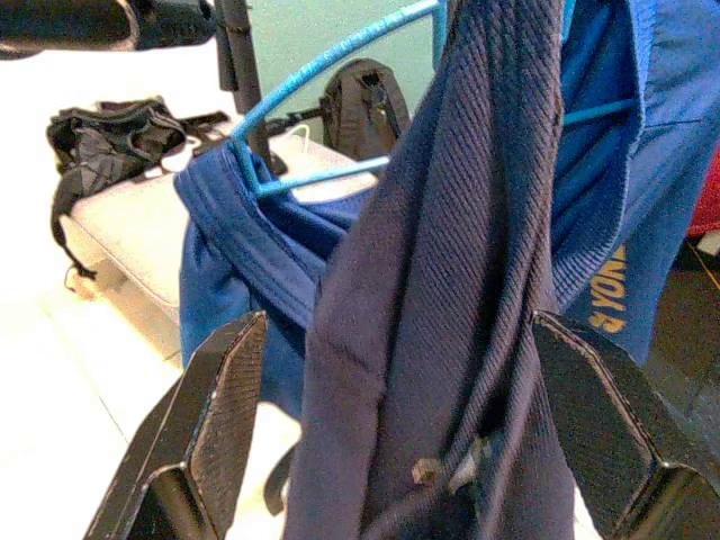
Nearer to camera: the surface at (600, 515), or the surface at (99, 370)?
the surface at (600, 515)
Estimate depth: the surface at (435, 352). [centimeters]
about 12.9 cm
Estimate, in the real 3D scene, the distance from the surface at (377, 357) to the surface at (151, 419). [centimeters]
about 8.4 cm
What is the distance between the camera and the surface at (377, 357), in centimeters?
about 15.0 cm
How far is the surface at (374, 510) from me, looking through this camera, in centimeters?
about 16.1 cm
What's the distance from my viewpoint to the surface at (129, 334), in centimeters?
about 101.4 cm
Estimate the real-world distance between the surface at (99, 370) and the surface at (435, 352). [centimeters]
about 102.6 cm
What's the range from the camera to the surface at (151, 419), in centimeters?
about 7.6 cm
